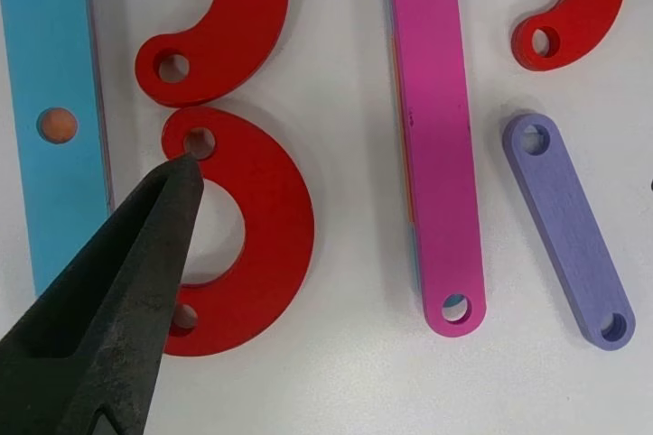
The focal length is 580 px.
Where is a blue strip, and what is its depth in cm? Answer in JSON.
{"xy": [45, 4], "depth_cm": 14.8}
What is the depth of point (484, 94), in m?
0.19
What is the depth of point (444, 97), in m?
0.18
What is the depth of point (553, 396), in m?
0.20
